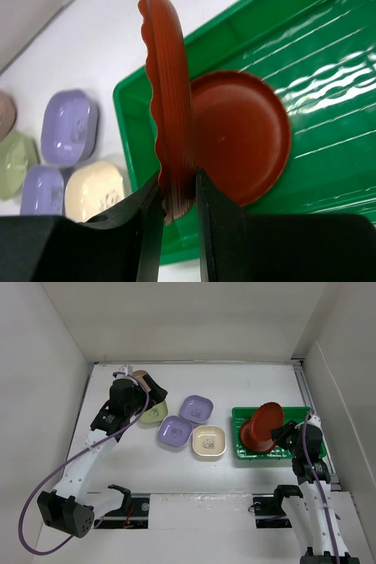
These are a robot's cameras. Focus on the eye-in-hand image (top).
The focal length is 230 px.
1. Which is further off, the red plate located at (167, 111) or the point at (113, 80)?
The point at (113, 80)
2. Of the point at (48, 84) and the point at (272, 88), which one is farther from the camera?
The point at (48, 84)
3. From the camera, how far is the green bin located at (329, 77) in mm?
About 250 mm
